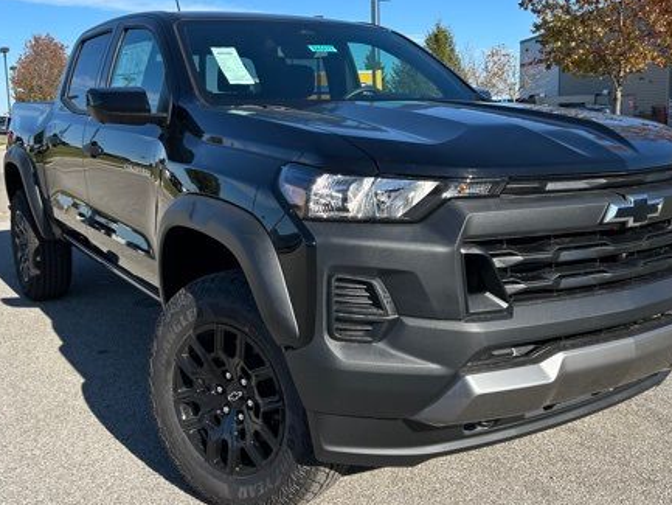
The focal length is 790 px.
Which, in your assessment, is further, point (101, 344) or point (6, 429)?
point (101, 344)

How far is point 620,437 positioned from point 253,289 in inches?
76.4

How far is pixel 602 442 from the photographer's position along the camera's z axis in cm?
347

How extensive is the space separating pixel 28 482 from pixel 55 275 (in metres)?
2.80

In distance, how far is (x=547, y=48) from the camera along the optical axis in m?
24.6

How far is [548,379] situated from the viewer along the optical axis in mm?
2344

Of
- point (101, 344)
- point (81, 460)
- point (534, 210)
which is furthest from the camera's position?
point (101, 344)

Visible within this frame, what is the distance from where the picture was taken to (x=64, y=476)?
322cm

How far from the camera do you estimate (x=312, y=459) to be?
2549 mm

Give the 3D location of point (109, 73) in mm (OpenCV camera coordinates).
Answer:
(-1274, -1004, 4407)

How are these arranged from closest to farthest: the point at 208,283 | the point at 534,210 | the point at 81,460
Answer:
the point at 534,210 < the point at 208,283 < the point at 81,460

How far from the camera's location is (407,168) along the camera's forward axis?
92.0 inches

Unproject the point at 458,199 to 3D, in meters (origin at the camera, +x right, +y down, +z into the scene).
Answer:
(0.36, -0.16, 2.33)

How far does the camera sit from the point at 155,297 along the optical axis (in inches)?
142

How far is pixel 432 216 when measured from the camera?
2.31 m

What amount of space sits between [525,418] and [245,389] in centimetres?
95

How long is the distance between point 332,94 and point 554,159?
4.75ft

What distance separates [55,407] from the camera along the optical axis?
3951 millimetres

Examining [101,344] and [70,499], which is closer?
[70,499]

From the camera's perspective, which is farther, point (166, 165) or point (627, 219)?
point (166, 165)

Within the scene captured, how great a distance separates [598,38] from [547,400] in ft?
68.7

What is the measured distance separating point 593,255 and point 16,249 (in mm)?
4766

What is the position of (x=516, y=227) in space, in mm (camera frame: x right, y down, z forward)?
(532, -74, 2333)
